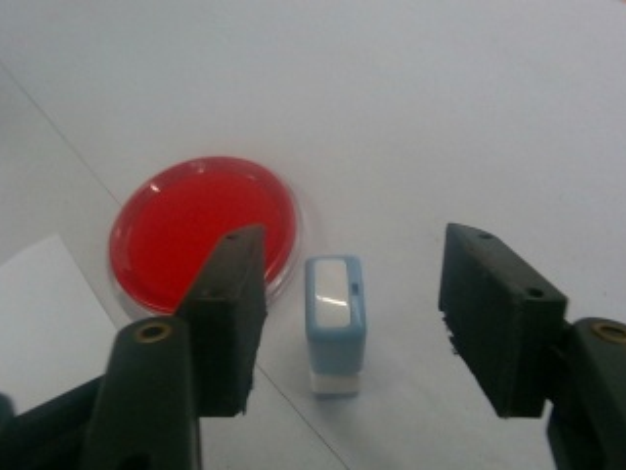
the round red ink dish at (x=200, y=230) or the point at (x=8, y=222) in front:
the round red ink dish at (x=200, y=230)
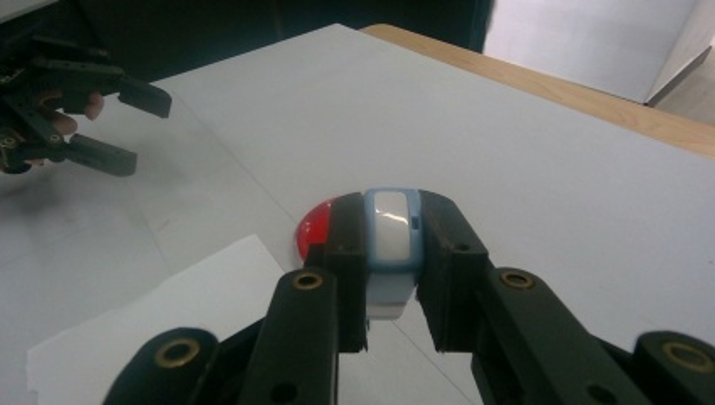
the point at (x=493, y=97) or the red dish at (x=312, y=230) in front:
the red dish at (x=312, y=230)
